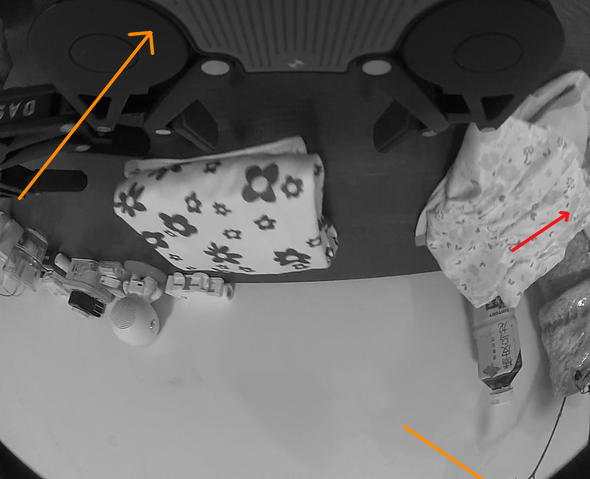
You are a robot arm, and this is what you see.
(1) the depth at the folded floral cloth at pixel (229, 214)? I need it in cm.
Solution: Somewhere near 18 cm.
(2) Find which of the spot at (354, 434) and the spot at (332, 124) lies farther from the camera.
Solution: I'd go with the spot at (354, 434).
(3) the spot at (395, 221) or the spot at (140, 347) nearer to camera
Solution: It's the spot at (395, 221).
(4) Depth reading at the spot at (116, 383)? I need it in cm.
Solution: 34 cm or so.
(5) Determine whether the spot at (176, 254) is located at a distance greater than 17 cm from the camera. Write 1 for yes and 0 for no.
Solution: 1
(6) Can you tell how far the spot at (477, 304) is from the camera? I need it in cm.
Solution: 26 cm or so.
